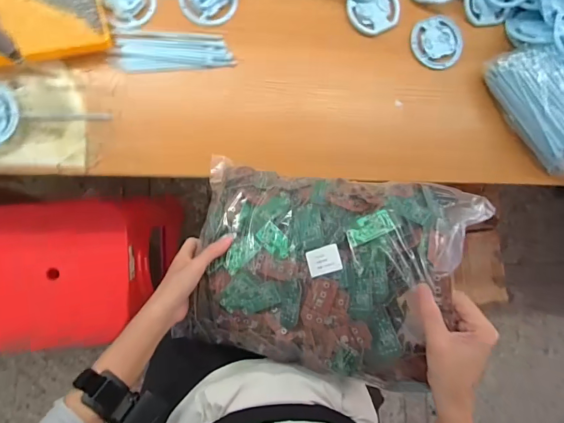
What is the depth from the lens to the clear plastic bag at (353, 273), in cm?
48.0
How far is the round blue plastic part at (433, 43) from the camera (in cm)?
75.1
